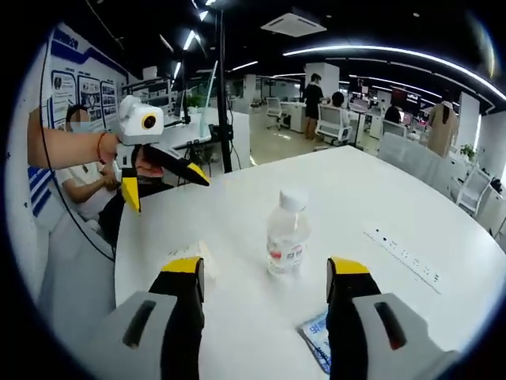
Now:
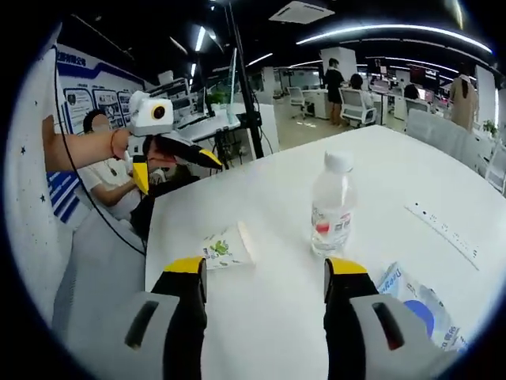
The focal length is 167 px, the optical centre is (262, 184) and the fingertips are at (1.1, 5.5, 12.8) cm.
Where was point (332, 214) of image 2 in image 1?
[284, 243]
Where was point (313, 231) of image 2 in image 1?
[268, 256]
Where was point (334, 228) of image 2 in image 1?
[285, 256]
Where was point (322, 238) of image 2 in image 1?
[276, 263]
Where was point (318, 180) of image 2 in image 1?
[273, 214]
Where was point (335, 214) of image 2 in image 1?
[287, 245]
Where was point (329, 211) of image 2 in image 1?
[282, 241]
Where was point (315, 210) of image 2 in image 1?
[270, 239]
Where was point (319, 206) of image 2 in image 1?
[273, 236]
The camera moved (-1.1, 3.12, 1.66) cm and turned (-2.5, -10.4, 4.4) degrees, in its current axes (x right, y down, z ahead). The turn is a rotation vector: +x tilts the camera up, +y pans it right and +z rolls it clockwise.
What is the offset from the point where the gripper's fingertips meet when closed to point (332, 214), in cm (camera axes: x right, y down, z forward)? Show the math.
In image 1: (284, 243)
Lens distortion: too large to triangulate
Depth ≈ 18.0 cm
Right of the camera ≈ 8.2 cm
Down from the camera ≈ 3.4 cm
From the fingertips = (right, down, depth) − fingertips = (8.2, 3.4, 18.0) − (1.1, 5.5, 12.8) = (7.1, -2.1, 5.2) cm
Between the fingers? no
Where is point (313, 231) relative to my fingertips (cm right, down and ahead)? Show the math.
In image 1: (268, 256)
Lens distortion: too large to triangulate
Depth ≈ 23.3 cm
Right of the camera ≈ 7.6 cm
Down from the camera ≈ 6.9 cm
From the fingertips = (right, down, depth) − fingertips = (7.6, 6.9, 23.3) − (1.1, 5.5, 12.8) = (6.5, 1.4, 10.5) cm
Between the fingers? no
